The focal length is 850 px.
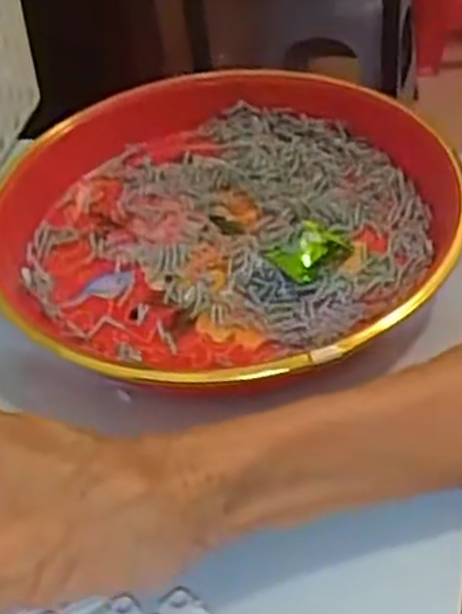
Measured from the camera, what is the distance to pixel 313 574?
291 millimetres

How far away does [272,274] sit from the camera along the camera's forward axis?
1.287 feet

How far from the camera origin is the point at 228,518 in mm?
263

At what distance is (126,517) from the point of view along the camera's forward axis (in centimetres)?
23.9

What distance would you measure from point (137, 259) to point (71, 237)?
0.135ft

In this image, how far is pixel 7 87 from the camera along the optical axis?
0.499 metres

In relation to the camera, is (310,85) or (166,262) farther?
(310,85)

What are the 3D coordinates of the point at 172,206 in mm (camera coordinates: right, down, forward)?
(-29, -50, 452)

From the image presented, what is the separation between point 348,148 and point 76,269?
0.514ft

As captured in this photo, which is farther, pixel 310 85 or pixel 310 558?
pixel 310 85

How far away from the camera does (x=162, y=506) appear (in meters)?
0.245

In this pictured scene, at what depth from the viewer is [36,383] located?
14.71 inches

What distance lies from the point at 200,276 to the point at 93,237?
0.067 m

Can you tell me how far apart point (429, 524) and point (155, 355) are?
14.3cm

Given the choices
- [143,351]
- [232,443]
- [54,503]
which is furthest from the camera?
[143,351]

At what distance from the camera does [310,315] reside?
37.7 cm

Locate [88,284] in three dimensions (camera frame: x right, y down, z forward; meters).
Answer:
(-0.067, -0.009, 0.415)

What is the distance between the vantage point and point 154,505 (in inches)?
9.58

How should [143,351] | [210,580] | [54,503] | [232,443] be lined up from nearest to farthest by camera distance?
[54,503]
[232,443]
[210,580]
[143,351]

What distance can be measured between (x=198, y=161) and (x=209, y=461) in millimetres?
249

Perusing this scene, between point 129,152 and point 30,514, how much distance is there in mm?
291

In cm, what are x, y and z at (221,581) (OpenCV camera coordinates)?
(-0.4, 9.7, 29.1)

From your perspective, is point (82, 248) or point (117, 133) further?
point (117, 133)
